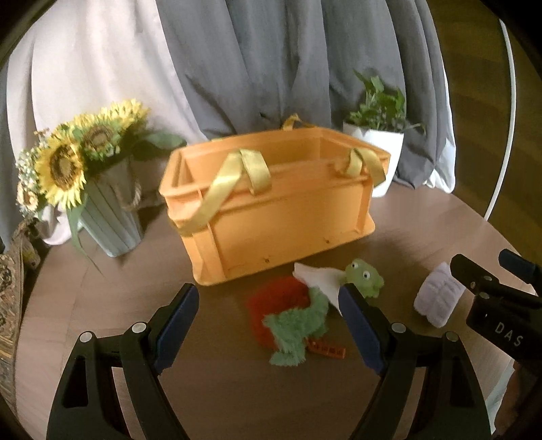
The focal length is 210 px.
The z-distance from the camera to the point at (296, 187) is 0.21 m.
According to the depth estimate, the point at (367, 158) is 0.21 m from the camera.
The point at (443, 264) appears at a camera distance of 0.19 m.
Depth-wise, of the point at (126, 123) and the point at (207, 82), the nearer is the point at (126, 123).
